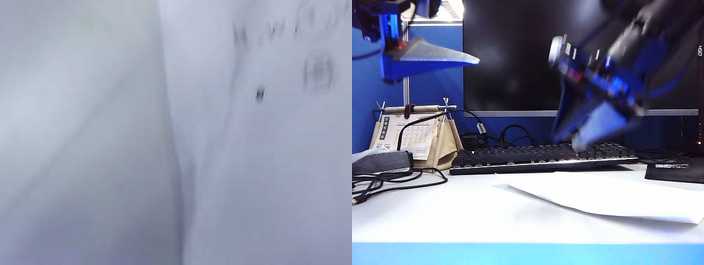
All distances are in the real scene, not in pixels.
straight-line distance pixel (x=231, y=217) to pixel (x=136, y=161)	43 millimetres
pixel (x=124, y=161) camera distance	203 millimetres
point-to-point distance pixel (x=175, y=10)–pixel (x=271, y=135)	66 millimetres
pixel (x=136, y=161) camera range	202 millimetres
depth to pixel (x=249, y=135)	195 millimetres
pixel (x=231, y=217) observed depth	190 millimetres
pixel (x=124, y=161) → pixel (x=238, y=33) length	69 millimetres
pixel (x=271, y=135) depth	193 millimetres
